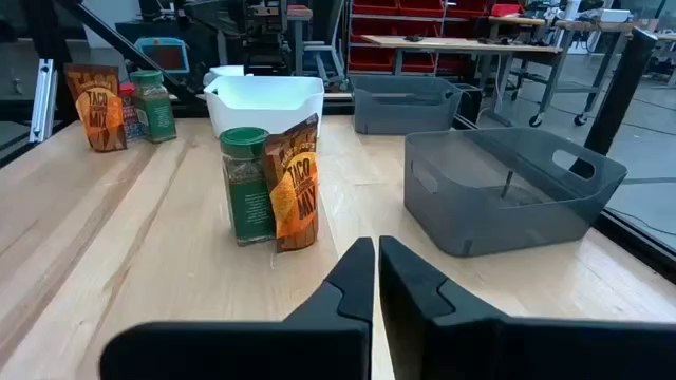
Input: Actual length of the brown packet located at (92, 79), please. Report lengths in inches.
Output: 5 in, roughly.
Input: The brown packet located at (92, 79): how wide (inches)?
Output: I'd estimate 3 in.
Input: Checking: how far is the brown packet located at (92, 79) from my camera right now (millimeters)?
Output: Somewhere near 493 mm.
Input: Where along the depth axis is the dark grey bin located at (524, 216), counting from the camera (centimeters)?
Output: About 31 cm.
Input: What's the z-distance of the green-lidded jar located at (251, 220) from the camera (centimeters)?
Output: It's about 33 cm away.
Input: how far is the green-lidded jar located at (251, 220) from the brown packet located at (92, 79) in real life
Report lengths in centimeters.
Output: That's roughly 37 cm.
